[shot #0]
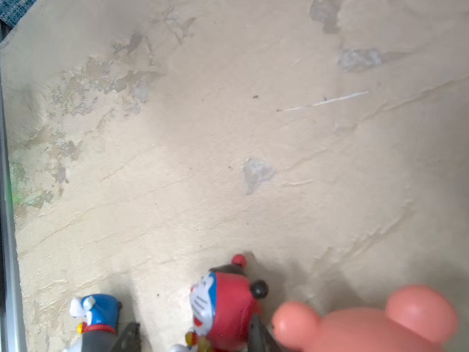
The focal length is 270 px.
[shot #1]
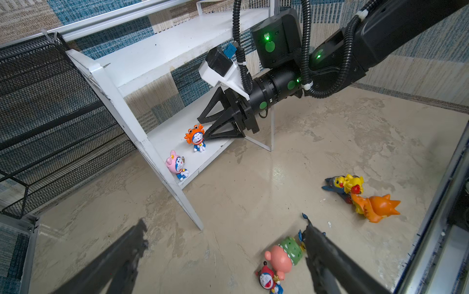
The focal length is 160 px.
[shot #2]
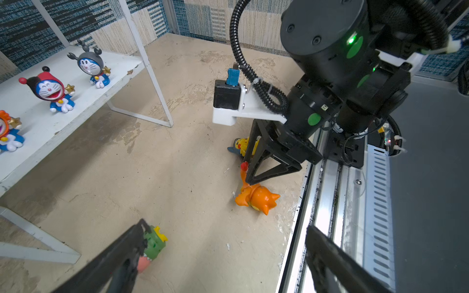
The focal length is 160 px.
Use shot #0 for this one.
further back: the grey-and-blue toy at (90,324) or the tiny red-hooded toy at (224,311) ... grey-and-blue toy
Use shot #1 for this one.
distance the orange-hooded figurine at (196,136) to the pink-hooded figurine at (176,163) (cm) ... 6.1
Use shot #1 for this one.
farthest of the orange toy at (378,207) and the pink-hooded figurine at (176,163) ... orange toy
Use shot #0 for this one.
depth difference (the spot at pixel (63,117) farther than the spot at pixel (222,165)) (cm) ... 6.9
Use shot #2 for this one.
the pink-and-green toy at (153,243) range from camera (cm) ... 23.8
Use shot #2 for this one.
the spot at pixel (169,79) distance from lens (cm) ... 54.9
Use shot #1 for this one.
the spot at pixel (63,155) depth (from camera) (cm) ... 53.4
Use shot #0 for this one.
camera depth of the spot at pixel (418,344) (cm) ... 7.1
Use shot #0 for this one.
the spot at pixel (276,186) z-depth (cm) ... 13.2
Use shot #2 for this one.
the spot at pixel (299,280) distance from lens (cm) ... 23.7
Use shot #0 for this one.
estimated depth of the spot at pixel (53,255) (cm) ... 16.7
